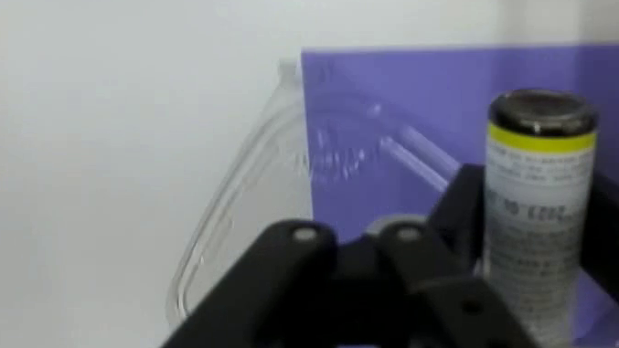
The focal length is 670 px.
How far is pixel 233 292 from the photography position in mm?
109

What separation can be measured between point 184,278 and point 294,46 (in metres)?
0.14

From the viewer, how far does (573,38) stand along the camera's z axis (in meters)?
0.27

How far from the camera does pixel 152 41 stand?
32.0cm

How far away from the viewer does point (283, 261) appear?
116mm

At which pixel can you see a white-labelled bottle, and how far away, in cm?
(539, 185), 13.8 cm

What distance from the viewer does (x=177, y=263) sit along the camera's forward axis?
0.36 meters

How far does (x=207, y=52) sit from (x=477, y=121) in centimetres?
12.7

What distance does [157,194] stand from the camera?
35.0 cm

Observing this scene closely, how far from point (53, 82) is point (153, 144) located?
0.06m

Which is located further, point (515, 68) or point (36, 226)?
point (36, 226)

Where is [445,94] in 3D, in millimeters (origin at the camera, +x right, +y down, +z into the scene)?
(60, -35, 289)

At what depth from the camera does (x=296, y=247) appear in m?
0.12

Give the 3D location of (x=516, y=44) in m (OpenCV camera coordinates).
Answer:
(0.087, -0.055, 0.272)

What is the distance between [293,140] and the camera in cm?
31.7

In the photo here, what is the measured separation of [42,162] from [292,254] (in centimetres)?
27.8

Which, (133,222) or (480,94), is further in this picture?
(133,222)

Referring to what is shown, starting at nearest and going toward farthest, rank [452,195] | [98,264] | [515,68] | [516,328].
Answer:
[516,328]
[452,195]
[515,68]
[98,264]
